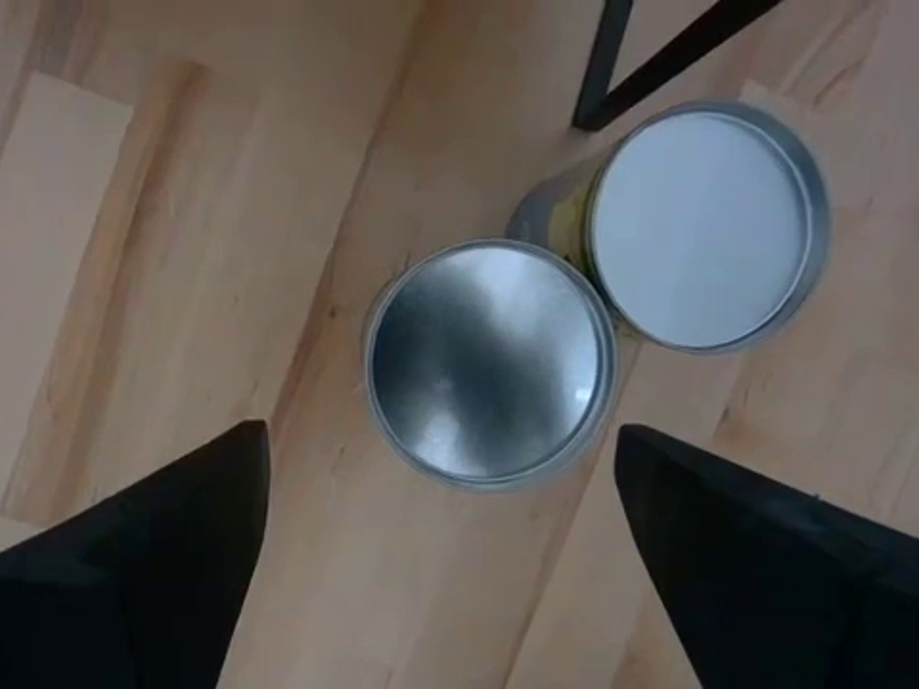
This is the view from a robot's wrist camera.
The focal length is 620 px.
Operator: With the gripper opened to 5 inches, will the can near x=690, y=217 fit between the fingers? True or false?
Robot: true
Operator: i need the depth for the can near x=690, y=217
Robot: 6.6 inches
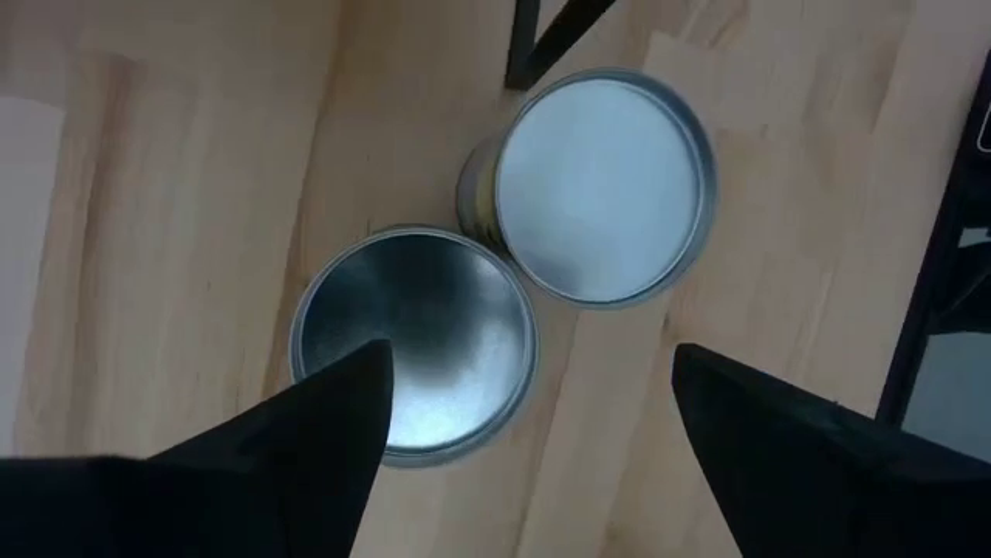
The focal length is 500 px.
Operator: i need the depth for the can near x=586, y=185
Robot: 5.7 inches
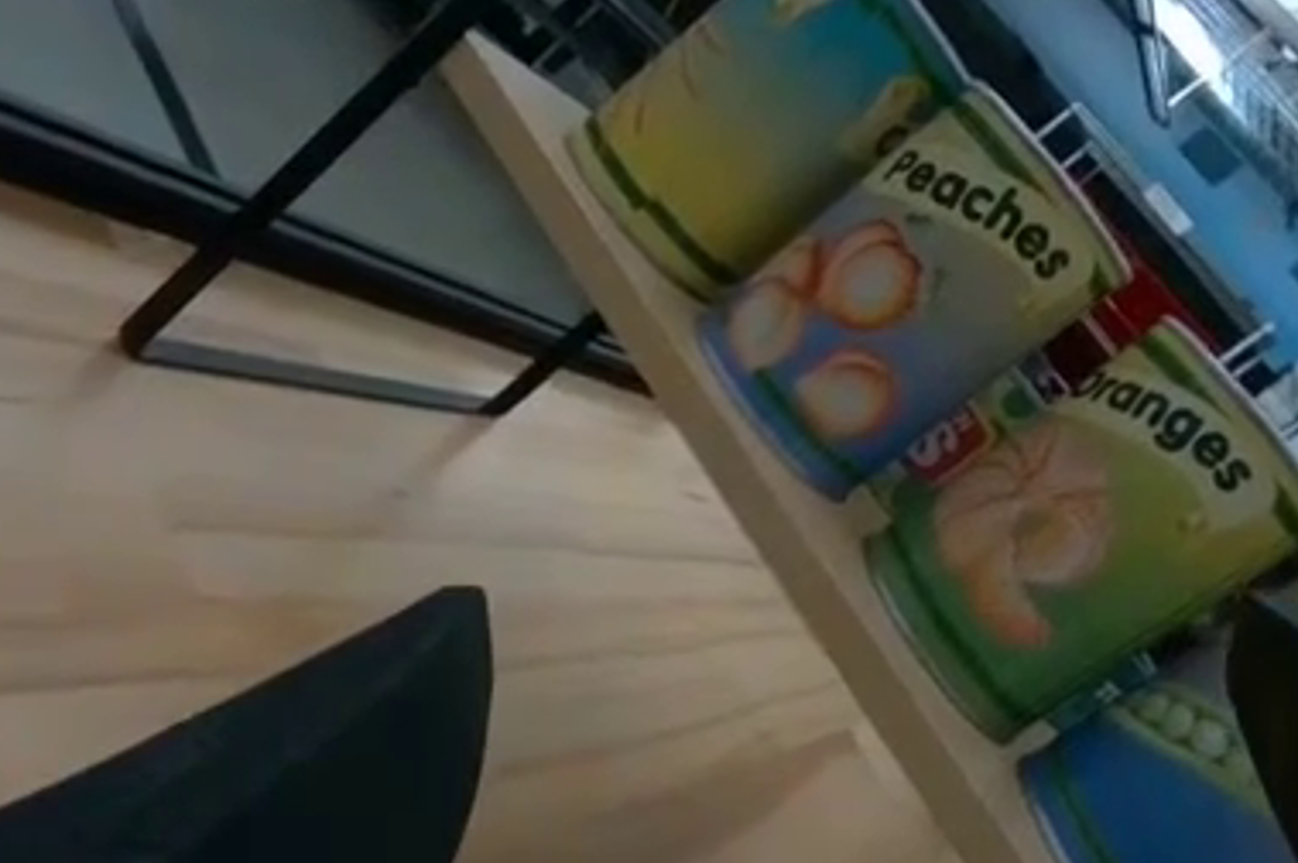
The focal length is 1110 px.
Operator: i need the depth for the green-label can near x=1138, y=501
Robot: 10.2 inches
